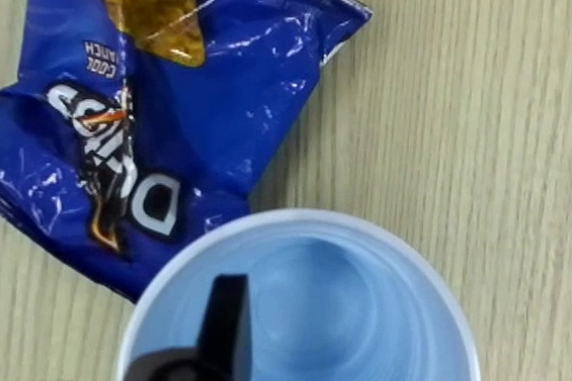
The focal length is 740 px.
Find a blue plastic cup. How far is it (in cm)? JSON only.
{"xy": [364, 342], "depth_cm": 29.1}
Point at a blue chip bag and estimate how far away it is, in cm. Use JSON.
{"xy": [184, 30], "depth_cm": 25.5}
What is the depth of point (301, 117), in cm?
30.2
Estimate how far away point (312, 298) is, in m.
0.304
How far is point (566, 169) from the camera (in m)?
0.304
